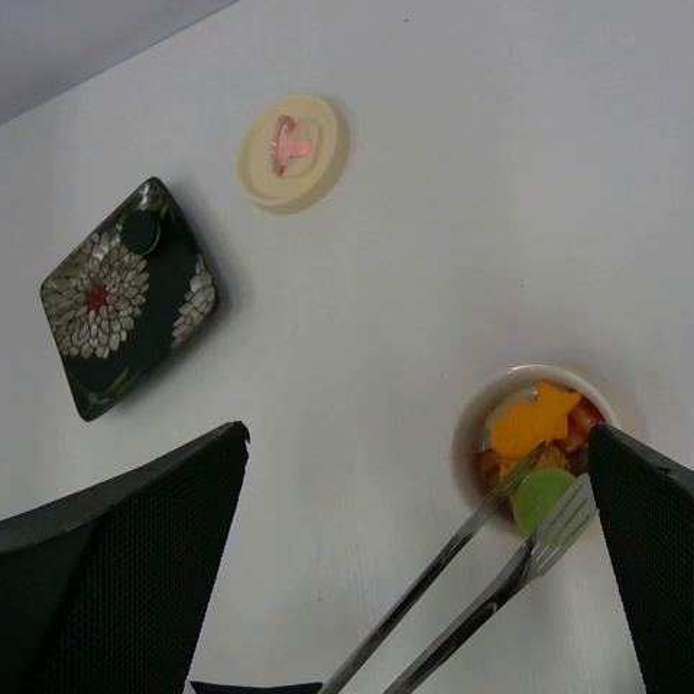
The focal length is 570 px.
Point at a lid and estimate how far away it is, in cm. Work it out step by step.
Position in the image: (297, 143)
Opposite edges: (250, 196), (335, 111)
Apparent size = √((335 − 250)² + (196 − 111)²) = 120 px
True size ≈ 11.2 cm
Depth = focal length × true size / apparent size = 570 × 11.2 / 120 = 53.2 cm
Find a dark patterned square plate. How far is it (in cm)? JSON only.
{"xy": [135, 289], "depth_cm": 57.3}
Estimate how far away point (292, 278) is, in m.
0.51
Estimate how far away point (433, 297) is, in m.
0.46
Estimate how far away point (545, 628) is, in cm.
37.1
